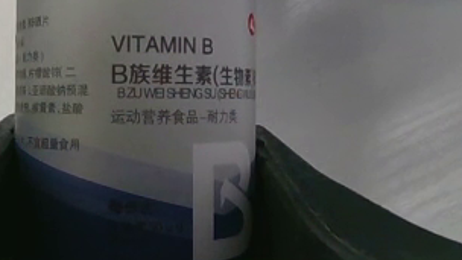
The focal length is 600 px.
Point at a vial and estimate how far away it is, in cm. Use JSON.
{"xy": [136, 22], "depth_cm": 10.2}
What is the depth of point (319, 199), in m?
0.093
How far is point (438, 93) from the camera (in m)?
0.163
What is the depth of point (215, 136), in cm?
10.5
